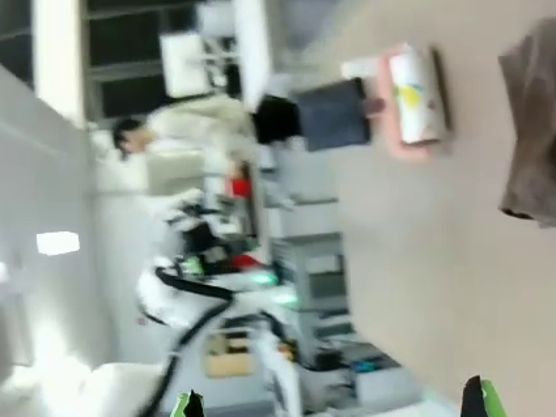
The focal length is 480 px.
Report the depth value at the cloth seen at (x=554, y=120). 34 cm.
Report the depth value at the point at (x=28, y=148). 376 cm.
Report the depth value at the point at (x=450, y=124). 53 cm.
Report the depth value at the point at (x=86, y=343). 451 cm.
